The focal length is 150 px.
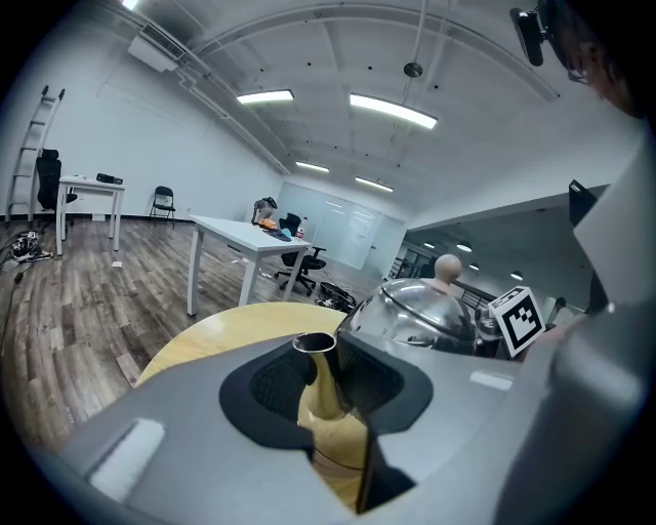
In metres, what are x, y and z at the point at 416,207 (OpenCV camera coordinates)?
(3.414, -1.990, 5.122)

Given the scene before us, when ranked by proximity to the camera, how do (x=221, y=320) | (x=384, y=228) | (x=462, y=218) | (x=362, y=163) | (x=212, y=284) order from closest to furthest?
(x=221, y=320)
(x=212, y=284)
(x=462, y=218)
(x=362, y=163)
(x=384, y=228)

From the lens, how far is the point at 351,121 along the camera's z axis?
3047 mm

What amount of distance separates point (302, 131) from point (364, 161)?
2.229 metres

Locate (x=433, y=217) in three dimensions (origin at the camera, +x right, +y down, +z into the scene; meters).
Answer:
(3.014, -1.203, 3.735)

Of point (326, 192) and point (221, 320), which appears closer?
point (221, 320)

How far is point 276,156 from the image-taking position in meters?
4.683

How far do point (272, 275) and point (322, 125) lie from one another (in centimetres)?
429.1

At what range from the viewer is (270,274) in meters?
2.376

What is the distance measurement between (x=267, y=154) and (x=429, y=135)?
15.424 ft

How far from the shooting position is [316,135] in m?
4.150

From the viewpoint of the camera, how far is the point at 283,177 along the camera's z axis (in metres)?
6.127

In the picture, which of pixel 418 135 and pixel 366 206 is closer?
pixel 418 135

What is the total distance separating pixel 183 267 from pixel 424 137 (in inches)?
194.77

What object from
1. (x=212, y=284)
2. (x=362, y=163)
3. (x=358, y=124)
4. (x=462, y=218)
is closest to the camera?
(x=212, y=284)

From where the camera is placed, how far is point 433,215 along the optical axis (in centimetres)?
375.8

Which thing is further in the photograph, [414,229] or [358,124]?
[414,229]

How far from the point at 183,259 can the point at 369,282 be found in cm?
433.9

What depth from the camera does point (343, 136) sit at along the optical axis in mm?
3815

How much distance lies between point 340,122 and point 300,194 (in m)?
3.266

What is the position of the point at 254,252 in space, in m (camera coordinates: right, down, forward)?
(-0.352, -0.041, 0.736)

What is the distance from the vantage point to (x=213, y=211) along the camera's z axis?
3822 millimetres

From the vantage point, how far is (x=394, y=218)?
534.3cm
